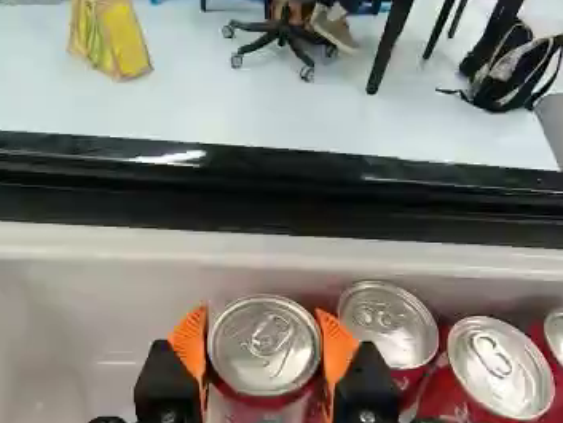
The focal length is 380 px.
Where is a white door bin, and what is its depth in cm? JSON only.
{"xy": [11, 336], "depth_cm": 19.9}
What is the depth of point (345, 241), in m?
0.174
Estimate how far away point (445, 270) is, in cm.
19.1
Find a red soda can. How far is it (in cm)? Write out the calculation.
Pixel: (262, 340)
Edges: (219, 378), (311, 378)
Apparent size = 311 - 219 = 92 px
True size ≈ 3.9 cm
Distance from the camera = focal length × true size / apparent size = 380 × 3.9 / 92 = 16.1 cm
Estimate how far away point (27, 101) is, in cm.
160.8
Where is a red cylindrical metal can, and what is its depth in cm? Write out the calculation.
Pixel: (380, 312)
Edges: (362, 282), (425, 374)
Apparent size = √((425 - 362)² + (374 - 282)²) = 112 px
True size ≈ 5.5 cm
Distance from the camera = focal length × true size / apparent size = 380 × 5.5 / 112 = 18.7 cm
